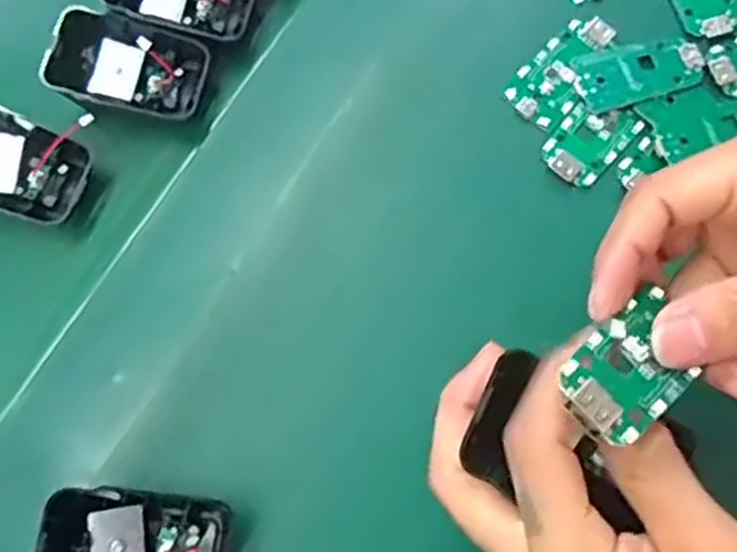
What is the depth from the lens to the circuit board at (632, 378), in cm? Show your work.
Opposite edges: (558, 386), (668, 300)
Physical size across the line of sight ≈ 4.3 cm
Size in the image = √((668 − 558)² + (386 − 300)²) = 140 px
Focal length ≈ 780 px
Distance = focal length × physical size / size in the image = 780 × 4.3 / 140 = 24.0 cm
